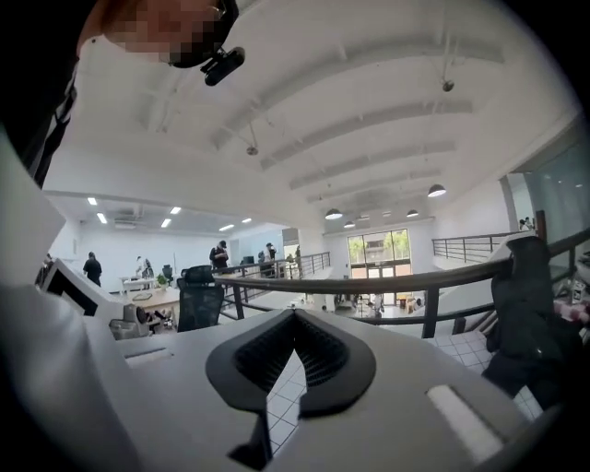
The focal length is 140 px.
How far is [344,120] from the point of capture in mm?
2362

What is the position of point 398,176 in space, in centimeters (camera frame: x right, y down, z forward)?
(355.2, -217.3, 389.9)

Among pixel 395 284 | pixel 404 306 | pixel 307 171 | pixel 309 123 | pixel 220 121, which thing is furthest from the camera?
pixel 404 306

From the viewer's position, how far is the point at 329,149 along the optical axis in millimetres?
3259

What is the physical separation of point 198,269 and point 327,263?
6.131 m

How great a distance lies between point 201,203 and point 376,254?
661.4 centimetres

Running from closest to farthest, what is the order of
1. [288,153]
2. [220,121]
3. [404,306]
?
[220,121]
[288,153]
[404,306]

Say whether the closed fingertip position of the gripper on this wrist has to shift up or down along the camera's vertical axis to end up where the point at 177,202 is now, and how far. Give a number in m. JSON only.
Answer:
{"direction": "up", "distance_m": 0.709}

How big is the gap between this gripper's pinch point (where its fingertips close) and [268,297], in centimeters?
379.8

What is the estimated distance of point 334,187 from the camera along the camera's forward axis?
5001 mm

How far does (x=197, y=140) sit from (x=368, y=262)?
7.244 meters

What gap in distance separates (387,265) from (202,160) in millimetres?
7319

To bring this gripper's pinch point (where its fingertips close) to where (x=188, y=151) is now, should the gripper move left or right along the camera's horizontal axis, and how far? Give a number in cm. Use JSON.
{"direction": "left", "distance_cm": 212.4}

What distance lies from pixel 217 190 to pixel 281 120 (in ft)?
6.493

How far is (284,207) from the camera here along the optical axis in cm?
459.5

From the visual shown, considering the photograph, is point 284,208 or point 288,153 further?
point 284,208

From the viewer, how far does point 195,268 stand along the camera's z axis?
1.181 meters

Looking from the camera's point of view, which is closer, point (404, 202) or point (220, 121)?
point (220, 121)

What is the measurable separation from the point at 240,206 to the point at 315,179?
265.7cm

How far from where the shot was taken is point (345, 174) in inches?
164.12

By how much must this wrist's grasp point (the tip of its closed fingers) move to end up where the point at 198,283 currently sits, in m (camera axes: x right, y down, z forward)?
(-0.935, 0.375, 1.059)

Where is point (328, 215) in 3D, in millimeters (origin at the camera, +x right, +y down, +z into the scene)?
(992, -726, 4044)

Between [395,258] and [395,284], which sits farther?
[395,258]

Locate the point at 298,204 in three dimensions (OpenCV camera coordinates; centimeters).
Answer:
(11.2, -137.7, 530.2)

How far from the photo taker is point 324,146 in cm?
311.7

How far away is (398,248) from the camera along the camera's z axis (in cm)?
526.3

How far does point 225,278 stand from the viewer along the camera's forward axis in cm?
120.6
